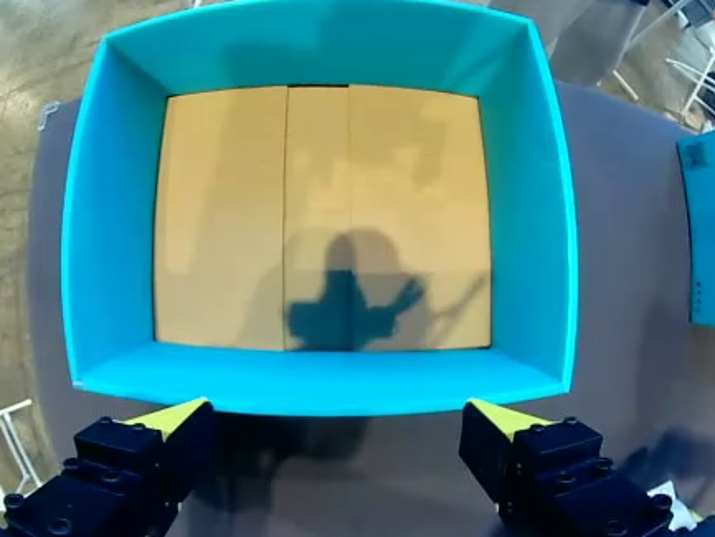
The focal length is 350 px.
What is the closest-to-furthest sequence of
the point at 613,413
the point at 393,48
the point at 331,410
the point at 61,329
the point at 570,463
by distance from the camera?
the point at 570,463, the point at 331,410, the point at 393,48, the point at 61,329, the point at 613,413

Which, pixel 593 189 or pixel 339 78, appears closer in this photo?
pixel 339 78

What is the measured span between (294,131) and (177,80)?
0.144 m

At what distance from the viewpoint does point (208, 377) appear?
23.9 cm

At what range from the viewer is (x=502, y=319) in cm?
32.3

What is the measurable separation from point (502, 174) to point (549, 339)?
16.5 cm

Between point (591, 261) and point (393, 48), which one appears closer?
point (393, 48)

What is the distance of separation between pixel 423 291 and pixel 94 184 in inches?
12.61

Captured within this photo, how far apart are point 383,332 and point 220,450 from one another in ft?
0.741

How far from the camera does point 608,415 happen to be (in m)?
0.361

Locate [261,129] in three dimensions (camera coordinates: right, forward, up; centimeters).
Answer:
(-9.9, 33.5, 14.5)

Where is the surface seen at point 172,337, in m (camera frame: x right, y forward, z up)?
(-0.195, 0.328, -0.073)

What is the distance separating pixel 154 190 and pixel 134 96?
107 millimetres

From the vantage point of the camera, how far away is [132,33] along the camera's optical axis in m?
0.203

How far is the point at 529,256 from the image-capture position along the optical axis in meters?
0.270

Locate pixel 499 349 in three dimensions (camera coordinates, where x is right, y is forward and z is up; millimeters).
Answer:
(144, 326, -81)

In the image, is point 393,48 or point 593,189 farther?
point 593,189

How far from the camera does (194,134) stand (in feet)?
1.084

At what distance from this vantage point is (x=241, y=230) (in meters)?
0.334

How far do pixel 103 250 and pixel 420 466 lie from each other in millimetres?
389

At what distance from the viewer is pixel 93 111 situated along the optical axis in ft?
0.676

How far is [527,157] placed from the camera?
26.0cm

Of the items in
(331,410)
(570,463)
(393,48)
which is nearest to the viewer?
(570,463)
